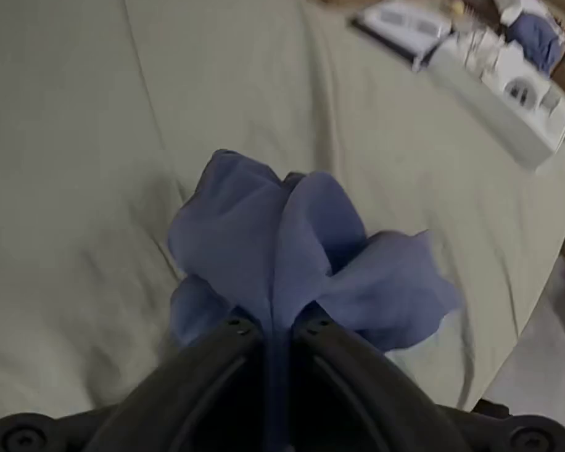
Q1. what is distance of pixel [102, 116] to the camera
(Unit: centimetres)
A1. 35.9 cm

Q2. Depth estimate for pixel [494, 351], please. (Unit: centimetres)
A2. 34.7 cm

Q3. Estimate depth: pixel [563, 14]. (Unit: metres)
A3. 0.896 m

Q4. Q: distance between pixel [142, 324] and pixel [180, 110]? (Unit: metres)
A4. 0.246 m

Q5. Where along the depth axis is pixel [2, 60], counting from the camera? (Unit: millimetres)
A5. 357 mm

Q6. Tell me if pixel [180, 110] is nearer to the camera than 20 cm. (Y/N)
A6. N

